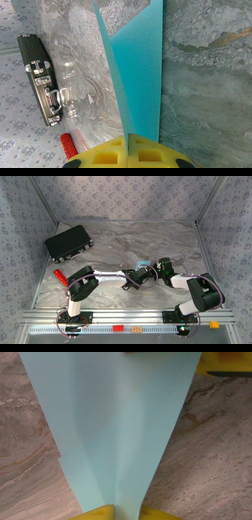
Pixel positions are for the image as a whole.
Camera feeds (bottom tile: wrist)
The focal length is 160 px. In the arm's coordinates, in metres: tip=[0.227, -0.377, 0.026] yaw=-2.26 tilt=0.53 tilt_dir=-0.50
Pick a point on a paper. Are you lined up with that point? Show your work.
Paper: pixel (118, 435)
Going straight down, the gripper lands at: (122, 513)
Offset right in the picture ≈ -0.003 m
Offset up in the picture ≈ 0.046 m
Picture right, in the arm's axes = (cos(yaw), sin(yaw)) = (cos(-2.26), sin(-2.26)) = (-0.636, -0.772)
Picture up, in the arm's axes = (-sin(yaw), cos(yaw)) = (0.772, -0.636)
Move = offset right × picture right + offset up × picture up = -0.003 × (-0.636, -0.772) + 0.046 × (0.772, -0.636) = (0.037, -0.027) m
Target = tip + move = (0.227, -0.377) + (0.037, -0.027) = (0.264, -0.404) m
Distance to move = √(0.037² + (-0.027)²) = 0.046 m
Lined up (within 0.02 m)? 0.046 ≥ 0.02, so no
